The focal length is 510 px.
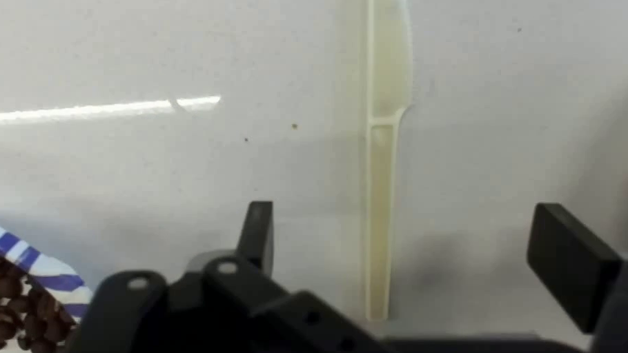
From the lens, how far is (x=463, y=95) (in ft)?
0.612

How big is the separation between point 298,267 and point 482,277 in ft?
0.248

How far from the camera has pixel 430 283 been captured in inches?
8.16

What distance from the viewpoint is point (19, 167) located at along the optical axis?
0.178 metres

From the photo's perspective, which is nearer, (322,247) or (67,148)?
(67,148)

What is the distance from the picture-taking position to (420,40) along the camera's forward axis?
179 mm

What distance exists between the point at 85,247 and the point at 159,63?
2.95 inches

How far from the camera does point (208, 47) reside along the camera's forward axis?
0.173 m

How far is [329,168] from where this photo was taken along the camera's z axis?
18.9cm

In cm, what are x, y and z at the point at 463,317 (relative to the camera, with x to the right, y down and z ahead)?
(6.2, 5.9, 21.3)

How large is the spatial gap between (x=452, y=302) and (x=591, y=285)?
85mm

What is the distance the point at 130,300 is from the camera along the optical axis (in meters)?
0.103

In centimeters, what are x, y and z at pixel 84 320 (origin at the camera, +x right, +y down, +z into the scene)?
(-4.4, 2.8, 9.7)

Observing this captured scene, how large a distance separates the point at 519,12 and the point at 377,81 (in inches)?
2.18

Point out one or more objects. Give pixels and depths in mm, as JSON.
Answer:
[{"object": "pale plastic knife", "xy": [389, 51], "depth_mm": 179}]

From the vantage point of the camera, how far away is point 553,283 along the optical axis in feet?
0.490

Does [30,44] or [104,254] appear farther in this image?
[104,254]
